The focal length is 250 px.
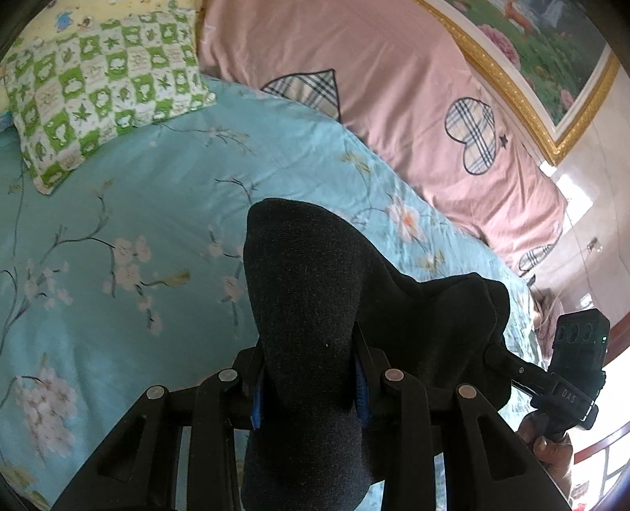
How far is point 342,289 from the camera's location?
11.1 centimetres

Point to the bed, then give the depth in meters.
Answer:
[114, 203], 0.202 meters

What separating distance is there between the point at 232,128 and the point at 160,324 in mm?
352

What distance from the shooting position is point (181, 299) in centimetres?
19.5

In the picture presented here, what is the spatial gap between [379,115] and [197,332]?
1.647 ft

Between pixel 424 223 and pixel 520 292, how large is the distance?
1.816 ft

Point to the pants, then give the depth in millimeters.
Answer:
(303,299), 99 millimeters

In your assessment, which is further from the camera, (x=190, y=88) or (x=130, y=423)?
(x=190, y=88)

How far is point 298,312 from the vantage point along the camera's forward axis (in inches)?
3.80

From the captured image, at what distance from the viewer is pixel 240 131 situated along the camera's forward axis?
1.265 ft

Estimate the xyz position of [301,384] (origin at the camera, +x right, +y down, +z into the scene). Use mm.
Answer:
(-5, 47, 82)

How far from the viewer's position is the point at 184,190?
0.866 ft

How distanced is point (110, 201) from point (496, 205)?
33.09 inches

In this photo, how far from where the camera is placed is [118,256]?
18.0 centimetres

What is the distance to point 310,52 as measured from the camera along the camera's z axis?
371mm

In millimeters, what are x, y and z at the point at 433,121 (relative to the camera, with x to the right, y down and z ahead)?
(262, -298, 445)

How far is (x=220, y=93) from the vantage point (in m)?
0.39

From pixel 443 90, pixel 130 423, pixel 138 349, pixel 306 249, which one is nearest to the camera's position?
pixel 130 423

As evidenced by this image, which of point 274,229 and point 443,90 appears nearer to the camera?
point 274,229
